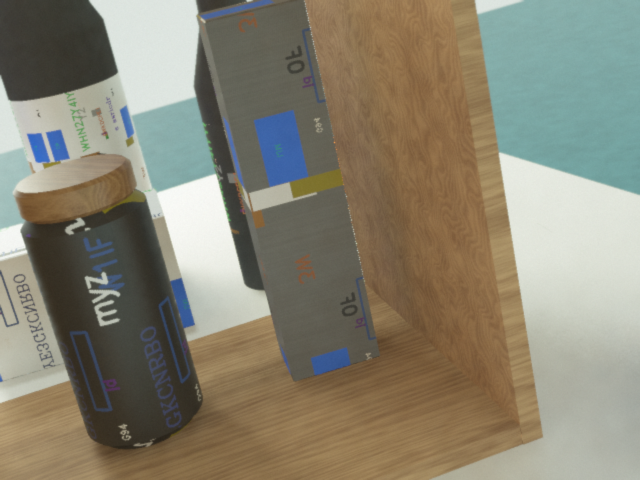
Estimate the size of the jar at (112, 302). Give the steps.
Actual size ≈ 14.1 cm
Endpoints: (65, 162), (159, 442)
Size in pixels = √((159 - 65)² + (442 - 162)²) = 295 px
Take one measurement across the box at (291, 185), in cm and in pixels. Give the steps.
Actual size ≈ 4.9 cm
Endpoints: (242, 198), (340, 174)
Size in pixels = √((340 - 242)² + (198 - 174)²) = 101 px
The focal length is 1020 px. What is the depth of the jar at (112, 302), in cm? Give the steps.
Distance from the camera = focal length · actual size / size in pixels = 1020 · 14.1 / 295 = 48.8 cm
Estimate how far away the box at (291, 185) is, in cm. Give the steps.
Distance from the camera = focal length · actual size / size in pixels = 1020 · 4.9 / 101 = 49.5 cm
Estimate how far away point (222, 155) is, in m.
0.645
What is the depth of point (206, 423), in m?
0.503
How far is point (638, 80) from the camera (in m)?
3.659
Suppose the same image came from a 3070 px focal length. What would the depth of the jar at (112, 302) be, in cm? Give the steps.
Distance from the camera = focal length · actual size / size in pixels = 3070 · 14.1 / 295 = 146.7 cm
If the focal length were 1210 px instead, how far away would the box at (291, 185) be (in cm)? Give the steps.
Distance from the camera = focal length · actual size / size in pixels = 1210 · 4.9 / 101 = 58.7 cm
